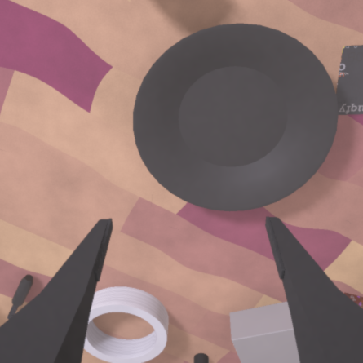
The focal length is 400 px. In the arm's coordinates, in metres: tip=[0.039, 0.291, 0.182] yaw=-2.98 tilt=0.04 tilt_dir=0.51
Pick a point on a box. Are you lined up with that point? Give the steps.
Box: at (264, 335)
Where the gripper would land: (196, 85)
Offset right in the picture: about 0.069 m
Offset up in the picture: about -0.247 m
Picture right, in the arm's axes = (cos(yaw), sin(yaw)) = (cos(-2.98), sin(-2.98)) = (-0.987, -0.161)
Picture up, in the arm's axes = (-sin(yaw), cos(yaw)) = (0.161, -0.987)
Move = offset right * picture right + offset up * picture up = 0.069 * (-0.987, -0.161) + (-0.247) * (0.161, -0.987) = (-0.108, 0.233) m
Goal = tip + move = (0.039, 0.291) + (-0.108, 0.233) = (-0.069, 0.524) m
Distance to move = sqrt((-0.108)^2 + 0.233^2) = 0.257 m
Lined up (within 0.02 m)? 0.257 >= 0.02, so no
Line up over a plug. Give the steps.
Plug: at (20, 294)
Where the gripper would land: (196, 85)
Offset right in the picture: about -0.181 m
Offset up in the picture: about -0.221 m
Picture right, in the arm's axes = (cos(yaw), sin(yaw)) = (cos(-2.98), sin(-2.98)) = (-0.987, -0.161)
Picture up, in the arm's axes = (-sin(yaw), cos(yaw)) = (0.161, -0.987)
Move = offset right * picture right + offset up * picture up = -0.181 * (-0.987, -0.161) + (-0.221) * (0.161, -0.987) = (0.143, 0.247) m
Goal = tip + move = (0.039, 0.291) + (0.143, 0.247) = (0.182, 0.538) m
Distance to move = sqrt(0.143^2 + 0.247^2) = 0.285 m
Lined up already (within 0.02 m)? 0.285 >= 0.02, so no
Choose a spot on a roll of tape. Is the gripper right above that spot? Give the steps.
Roll of tape: at (127, 346)
Where the gripper would land: (196, 85)
Offset right in the picture: about -0.078 m
Offset up in the picture: about -0.306 m
Picture right, in the arm's axes = (cos(yaw), sin(yaw)) = (cos(-2.98), sin(-2.98)) = (-0.987, -0.161)
Picture up, in the arm's axes = (-sin(yaw), cos(yaw)) = (0.161, -0.987)
Move = offset right * picture right + offset up * picture up = -0.078 * (-0.987, -0.161) + (-0.306) * (0.161, -0.987) = (0.028, 0.315) m
Goal = tip + move = (0.039, 0.291) + (0.028, 0.315) = (0.067, 0.606) m
Distance to move = sqrt(0.028^2 + 0.315^2) = 0.316 m
Lined up (within 0.02 m)? 0.316 >= 0.02, so no
